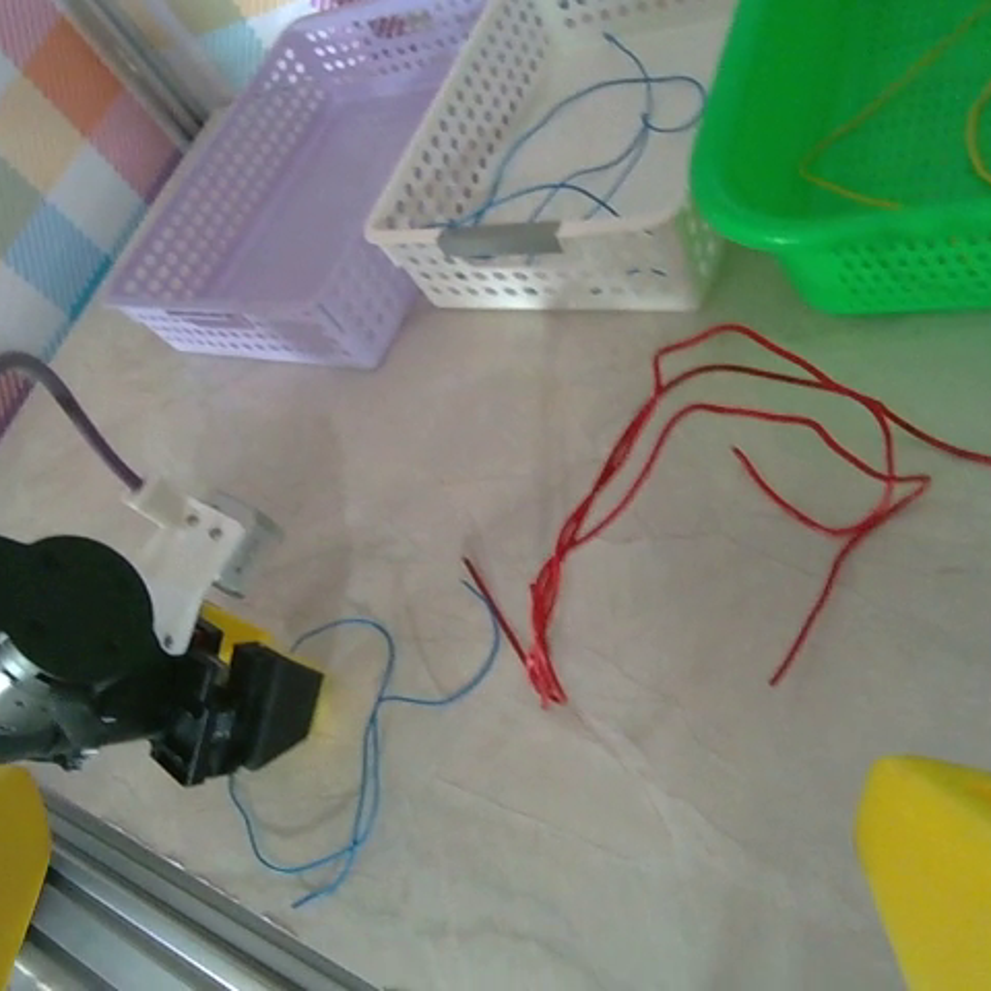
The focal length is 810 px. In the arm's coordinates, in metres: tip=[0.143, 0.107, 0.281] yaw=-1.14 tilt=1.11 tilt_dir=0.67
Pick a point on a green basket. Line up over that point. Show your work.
Green basket: pixel (965, 246)
Going straight down, the gripper lands at: (769, 967)
Gap right in the image: about 0.143 m
Gap up in the image: about 0.245 m
Image right, in the arm's axes = (cos(yaw), sin(yaw)) = (cos(-1.14), sin(-1.14)) = (0.418, -0.909)
Image up, in the arm's axes = (-sin(yaw), cos(yaw)) = (0.909, 0.418)
Move = gap right * image right + gap up * image up = 0.143 * (0.418, -0.909) + 0.245 * (0.909, 0.418) = (0.282, -0.028) m
Goal = tip + move = (0.143, 0.107) + (0.282, -0.028) = (0.425, 0.079) m
Distance to move = sqrt(0.282^2 + (-0.028)^2) = 0.283 m
Lined up before moving (within 0.02 m)? 0.283 >= 0.02, so no
